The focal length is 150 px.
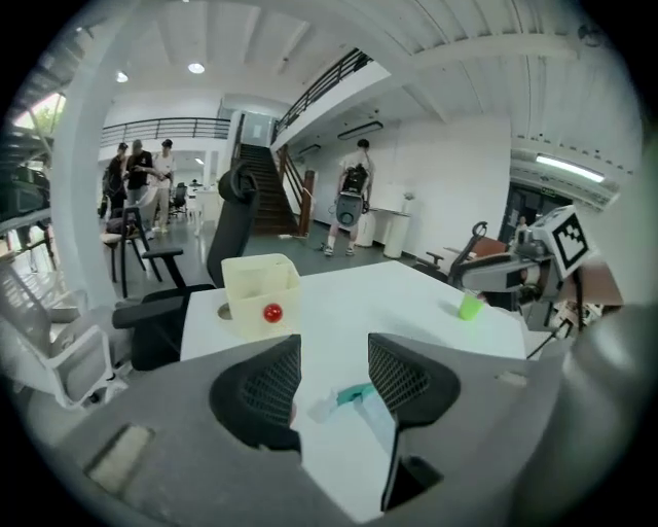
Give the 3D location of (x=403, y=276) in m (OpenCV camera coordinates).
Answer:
(0.281, 0.068, 0.564)

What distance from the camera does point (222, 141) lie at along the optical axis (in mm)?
3304

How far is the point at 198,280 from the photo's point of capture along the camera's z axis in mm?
1143

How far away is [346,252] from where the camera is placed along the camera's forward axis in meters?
2.402

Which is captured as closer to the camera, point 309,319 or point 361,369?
point 361,369

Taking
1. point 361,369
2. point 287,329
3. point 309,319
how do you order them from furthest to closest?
point 309,319 > point 287,329 > point 361,369

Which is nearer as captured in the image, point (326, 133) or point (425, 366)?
point (425, 366)

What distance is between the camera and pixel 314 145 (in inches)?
140.41

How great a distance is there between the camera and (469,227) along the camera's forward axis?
1.684 meters

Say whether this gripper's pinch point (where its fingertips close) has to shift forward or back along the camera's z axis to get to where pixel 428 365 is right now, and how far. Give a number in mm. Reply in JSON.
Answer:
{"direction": "back", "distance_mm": 50}

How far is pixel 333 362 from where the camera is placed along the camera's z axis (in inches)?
8.20

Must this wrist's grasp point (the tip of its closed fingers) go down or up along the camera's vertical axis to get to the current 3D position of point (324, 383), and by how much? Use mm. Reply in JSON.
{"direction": "down", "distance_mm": 115}

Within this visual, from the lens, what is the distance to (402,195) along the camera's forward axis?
8.186 ft

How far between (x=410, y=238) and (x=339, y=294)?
249.6 cm

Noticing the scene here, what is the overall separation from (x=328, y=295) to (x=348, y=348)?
0.158 metres

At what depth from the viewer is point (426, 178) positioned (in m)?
2.093

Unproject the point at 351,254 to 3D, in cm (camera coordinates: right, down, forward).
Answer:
(31.2, -6.3, 235.2)

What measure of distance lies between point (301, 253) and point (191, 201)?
266.9 centimetres

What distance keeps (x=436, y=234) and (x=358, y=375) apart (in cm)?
252.3

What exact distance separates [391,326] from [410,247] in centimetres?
252.7

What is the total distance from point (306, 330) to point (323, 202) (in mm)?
4608

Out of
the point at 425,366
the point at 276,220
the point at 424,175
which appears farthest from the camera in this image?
the point at 276,220

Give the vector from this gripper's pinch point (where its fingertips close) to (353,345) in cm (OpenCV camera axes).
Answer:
(3.1, 9.5, 13.4)

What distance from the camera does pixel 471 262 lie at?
0.612 ft

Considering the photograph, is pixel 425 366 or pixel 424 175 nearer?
pixel 425 366

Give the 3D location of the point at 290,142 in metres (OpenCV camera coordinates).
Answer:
(-1.063, -3.072, 3.461)

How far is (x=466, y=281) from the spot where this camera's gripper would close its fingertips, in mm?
172
